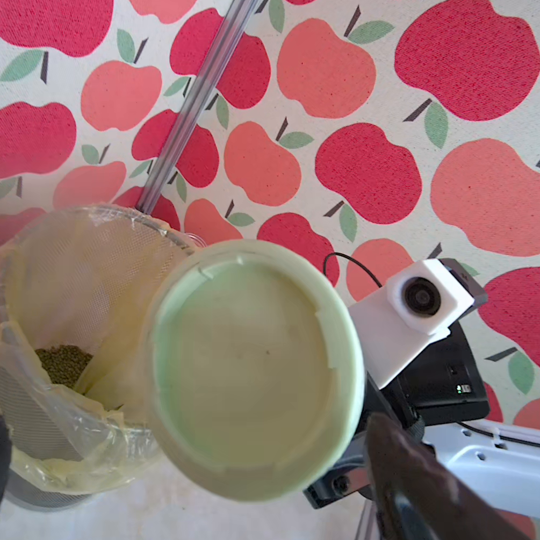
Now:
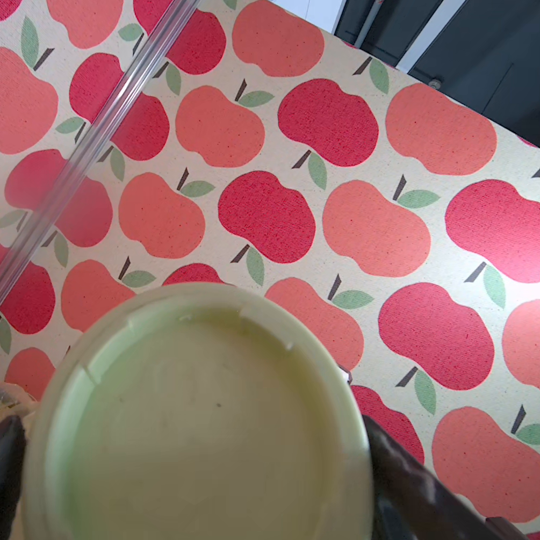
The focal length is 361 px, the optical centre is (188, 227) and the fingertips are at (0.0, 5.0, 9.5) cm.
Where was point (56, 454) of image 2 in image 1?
[166, 310]
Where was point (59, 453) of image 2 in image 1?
[169, 309]
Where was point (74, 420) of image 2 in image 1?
[185, 294]
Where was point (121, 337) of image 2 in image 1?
[229, 263]
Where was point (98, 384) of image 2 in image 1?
[209, 279]
